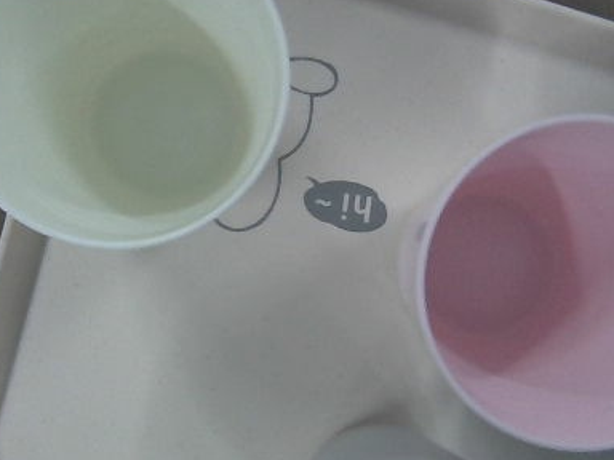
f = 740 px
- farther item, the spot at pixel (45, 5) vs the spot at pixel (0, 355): the spot at pixel (0, 355)
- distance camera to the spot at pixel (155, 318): 247 millimeters
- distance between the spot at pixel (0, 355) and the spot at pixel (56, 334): 19 millimeters
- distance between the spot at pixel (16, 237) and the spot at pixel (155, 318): 52 millimeters
